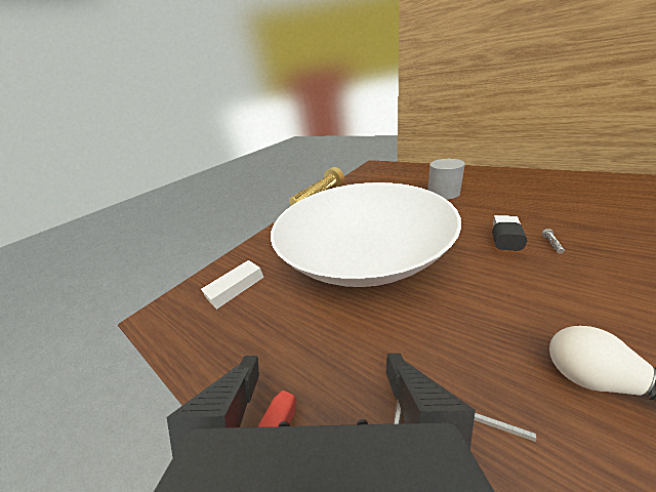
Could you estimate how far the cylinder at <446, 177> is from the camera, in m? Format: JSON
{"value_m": 0.342}
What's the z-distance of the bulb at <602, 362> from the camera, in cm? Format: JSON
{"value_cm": 12.8}
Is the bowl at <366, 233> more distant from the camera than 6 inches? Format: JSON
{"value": true}
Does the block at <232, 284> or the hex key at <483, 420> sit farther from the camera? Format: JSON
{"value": "block"}
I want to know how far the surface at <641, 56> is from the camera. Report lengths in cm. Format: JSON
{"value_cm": 39.9}
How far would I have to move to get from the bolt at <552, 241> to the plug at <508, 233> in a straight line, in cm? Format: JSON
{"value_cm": 4.4}
